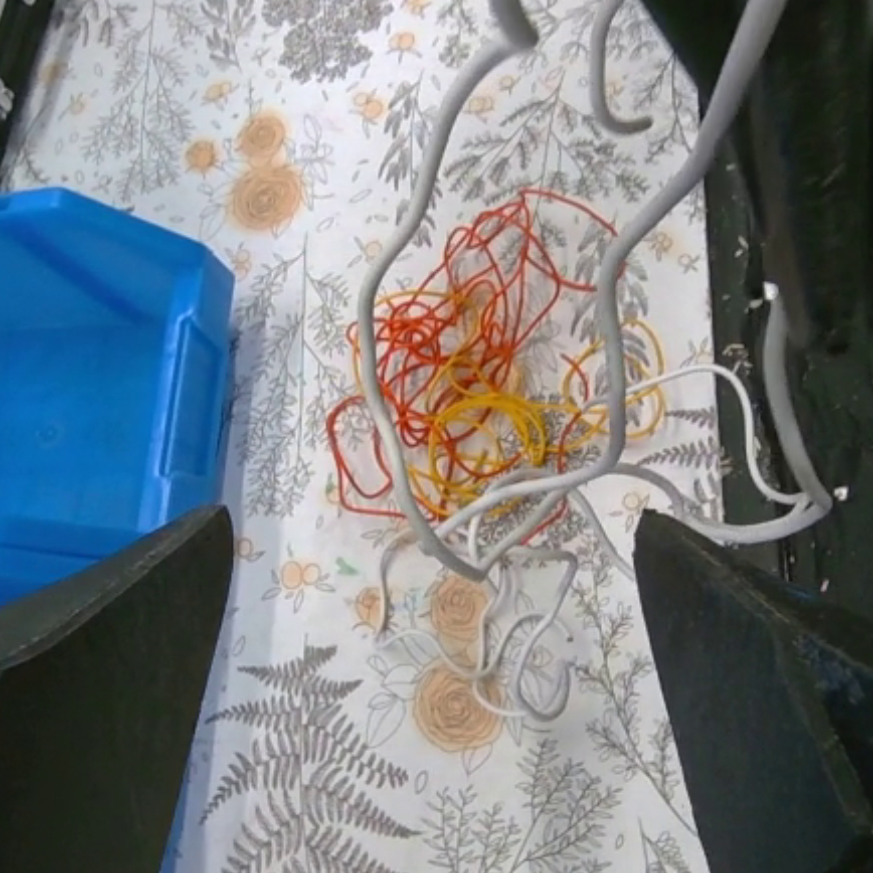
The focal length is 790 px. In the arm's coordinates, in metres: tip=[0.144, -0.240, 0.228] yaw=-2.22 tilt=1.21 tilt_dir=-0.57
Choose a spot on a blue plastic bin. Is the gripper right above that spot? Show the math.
Blue plastic bin: pixel (21, 348)
Where the gripper would land: (546, 628)
Gap right in the picture ≈ -0.294 m
Gap up in the picture ≈ 0.160 m
Picture right, in the arm's axes = (cos(yaw), sin(yaw)) = (cos(-2.22), sin(-2.22)) = (-0.605, -0.797)
Picture up, in the arm's axes = (-sin(yaw), cos(yaw)) = (0.797, -0.605)
Move = gap right * picture right + gap up * picture up = -0.294 * (-0.605, -0.797) + 0.160 * (0.797, -0.605) = (0.305, 0.138) m
Goal = tip + move = (0.144, -0.240) + (0.305, 0.138) = (0.449, -0.102) m
Distance to move = sqrt(0.305^2 + 0.138^2) = 0.335 m
Lined up (within 0.02 m)? 0.335 >= 0.02, so no
